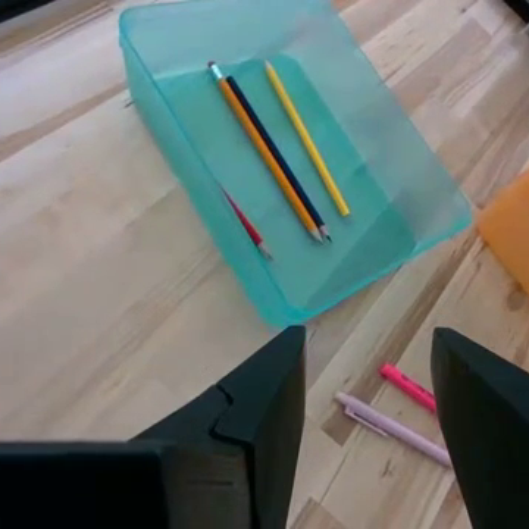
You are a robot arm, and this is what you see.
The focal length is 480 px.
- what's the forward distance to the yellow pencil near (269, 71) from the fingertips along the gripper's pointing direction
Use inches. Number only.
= 15.2
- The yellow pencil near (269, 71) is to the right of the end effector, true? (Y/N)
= N.
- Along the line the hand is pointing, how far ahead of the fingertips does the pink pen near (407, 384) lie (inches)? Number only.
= 9.0
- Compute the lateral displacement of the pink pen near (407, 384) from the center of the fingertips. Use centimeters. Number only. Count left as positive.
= -4.8
